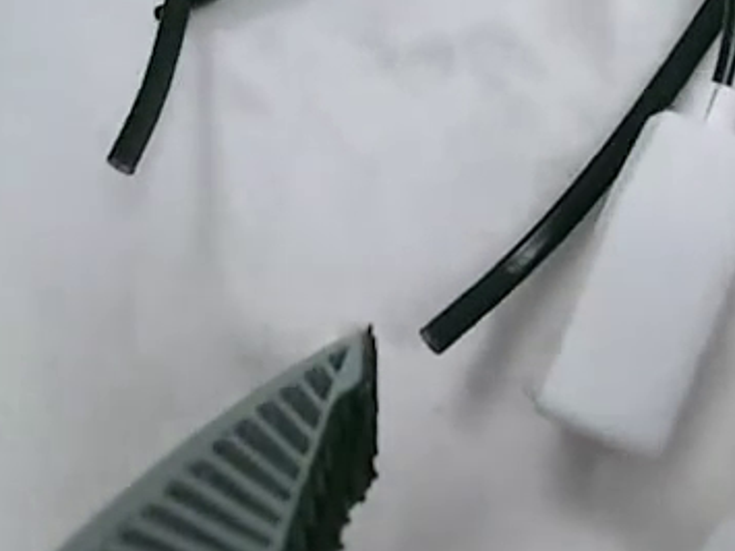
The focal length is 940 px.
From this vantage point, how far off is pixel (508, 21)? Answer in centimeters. 15.1
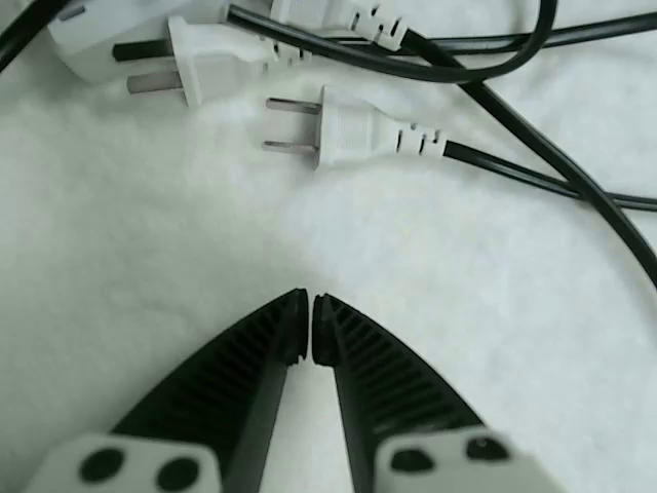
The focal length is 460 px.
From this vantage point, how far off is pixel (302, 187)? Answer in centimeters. 13.8
